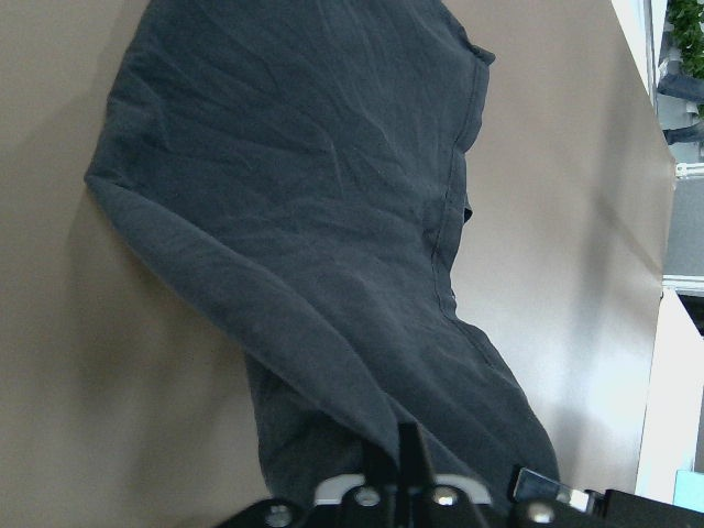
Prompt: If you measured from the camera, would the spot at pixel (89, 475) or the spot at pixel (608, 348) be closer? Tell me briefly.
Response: The spot at pixel (89, 475), it seems.

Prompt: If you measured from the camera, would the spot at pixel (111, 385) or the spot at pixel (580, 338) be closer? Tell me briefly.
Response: The spot at pixel (111, 385), it seems.

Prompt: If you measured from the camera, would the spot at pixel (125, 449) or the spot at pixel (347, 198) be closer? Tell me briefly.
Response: The spot at pixel (125, 449), it seems.

